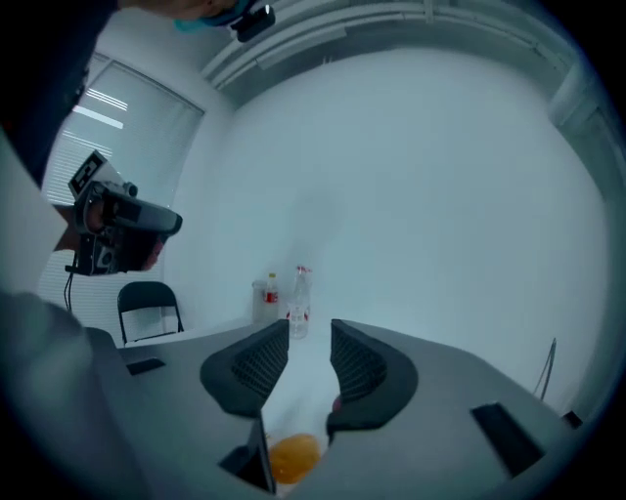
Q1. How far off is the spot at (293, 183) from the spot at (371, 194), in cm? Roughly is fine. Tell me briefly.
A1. The distance separating the spot at (371, 194) and the spot at (293, 183) is roughly 39 cm.

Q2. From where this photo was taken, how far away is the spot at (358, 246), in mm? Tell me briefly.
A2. The z-distance from the camera to the spot at (358, 246) is 567 mm.

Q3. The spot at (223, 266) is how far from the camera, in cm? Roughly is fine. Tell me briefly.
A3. The spot at (223, 266) has a depth from the camera of 81 cm.

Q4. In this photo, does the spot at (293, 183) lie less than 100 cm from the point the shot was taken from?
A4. yes

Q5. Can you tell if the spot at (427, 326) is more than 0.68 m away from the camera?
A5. no

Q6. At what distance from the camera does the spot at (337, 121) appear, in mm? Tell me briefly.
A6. In camera coordinates, the spot at (337, 121) has a depth of 661 mm.

